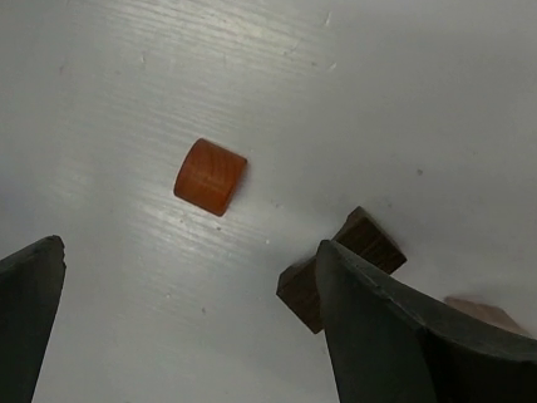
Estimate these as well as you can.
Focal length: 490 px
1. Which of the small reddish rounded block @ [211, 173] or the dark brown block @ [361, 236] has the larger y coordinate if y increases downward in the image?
the dark brown block
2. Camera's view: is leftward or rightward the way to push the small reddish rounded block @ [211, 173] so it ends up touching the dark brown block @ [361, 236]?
rightward
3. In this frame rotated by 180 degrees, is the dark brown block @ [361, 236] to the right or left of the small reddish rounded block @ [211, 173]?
left
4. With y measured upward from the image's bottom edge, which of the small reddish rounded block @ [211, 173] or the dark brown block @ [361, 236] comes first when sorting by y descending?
the small reddish rounded block
